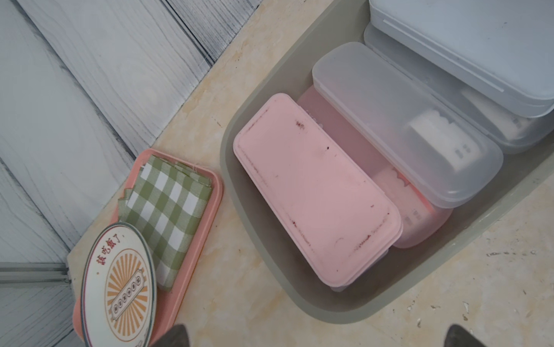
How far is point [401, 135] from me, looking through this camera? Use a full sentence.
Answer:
From the viewpoint of this photo, point [401, 135] is 24.7 cm away.
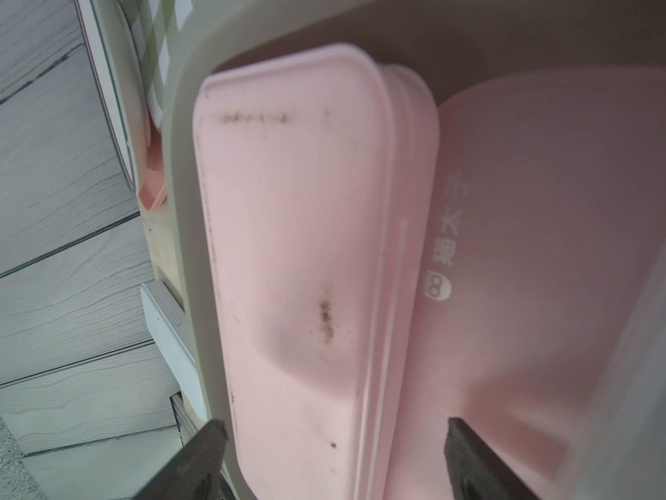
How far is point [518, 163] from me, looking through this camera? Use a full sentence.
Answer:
From the viewpoint of this photo, point [518, 163] is 7.5 cm away.
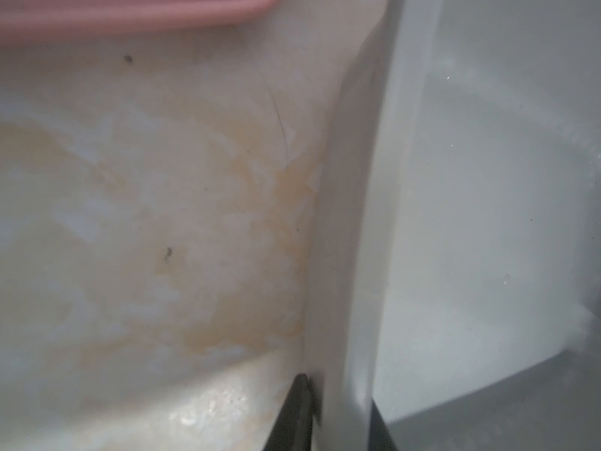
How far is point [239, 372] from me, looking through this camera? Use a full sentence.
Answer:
From the viewpoint of this photo, point [239, 372] is 10.1 cm away.
